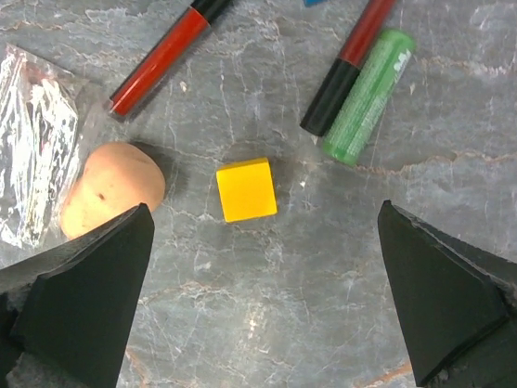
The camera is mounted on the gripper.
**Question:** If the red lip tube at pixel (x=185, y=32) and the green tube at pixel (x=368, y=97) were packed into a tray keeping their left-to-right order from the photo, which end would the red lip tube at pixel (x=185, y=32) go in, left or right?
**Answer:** left

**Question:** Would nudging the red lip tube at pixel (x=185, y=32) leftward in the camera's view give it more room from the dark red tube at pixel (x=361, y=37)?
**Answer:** yes

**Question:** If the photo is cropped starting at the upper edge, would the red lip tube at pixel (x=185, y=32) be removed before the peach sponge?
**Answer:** yes

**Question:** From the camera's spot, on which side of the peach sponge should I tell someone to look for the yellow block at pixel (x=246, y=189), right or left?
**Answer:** right

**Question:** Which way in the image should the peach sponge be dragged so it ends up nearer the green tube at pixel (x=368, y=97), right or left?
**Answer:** right

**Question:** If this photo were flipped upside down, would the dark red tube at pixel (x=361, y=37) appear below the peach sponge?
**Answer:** yes

